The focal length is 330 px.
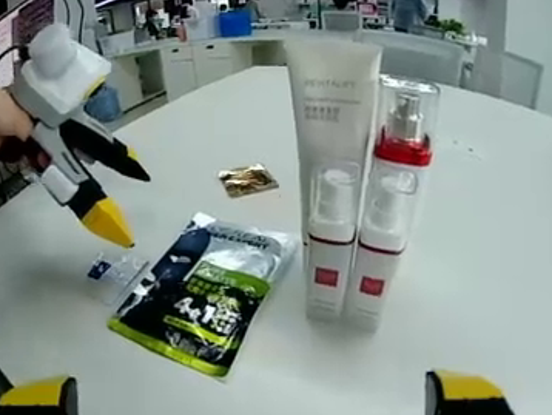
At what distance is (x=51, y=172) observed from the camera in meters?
0.207

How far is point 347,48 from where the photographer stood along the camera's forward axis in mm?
175

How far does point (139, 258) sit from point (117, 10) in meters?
6.156

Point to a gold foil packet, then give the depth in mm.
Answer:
(249, 181), 415 mm

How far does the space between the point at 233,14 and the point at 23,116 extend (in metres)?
2.874

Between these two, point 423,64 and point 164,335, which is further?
point 423,64

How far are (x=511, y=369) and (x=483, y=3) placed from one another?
5.824m

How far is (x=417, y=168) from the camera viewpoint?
7.29 inches

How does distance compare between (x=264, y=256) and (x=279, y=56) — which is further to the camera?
(x=279, y=56)

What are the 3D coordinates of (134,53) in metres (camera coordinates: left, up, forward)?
(1.423, 1.642, 2.875)

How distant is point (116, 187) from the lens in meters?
0.431

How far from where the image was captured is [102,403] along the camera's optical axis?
17.2cm

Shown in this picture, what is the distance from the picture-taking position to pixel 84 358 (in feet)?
0.662

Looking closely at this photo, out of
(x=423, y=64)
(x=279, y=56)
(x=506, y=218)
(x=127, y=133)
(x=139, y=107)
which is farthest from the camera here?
(x=139, y=107)

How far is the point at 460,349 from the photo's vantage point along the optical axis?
0.199 metres

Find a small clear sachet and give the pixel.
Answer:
[113,275]

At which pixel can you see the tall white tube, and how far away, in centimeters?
(329, 111), 19.6 centimeters

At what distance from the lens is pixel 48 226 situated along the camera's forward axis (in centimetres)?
36.0

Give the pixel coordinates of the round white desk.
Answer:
(532, 267)

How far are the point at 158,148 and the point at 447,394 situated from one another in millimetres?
545

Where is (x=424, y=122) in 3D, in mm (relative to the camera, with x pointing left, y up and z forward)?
(-92, 54, 181)
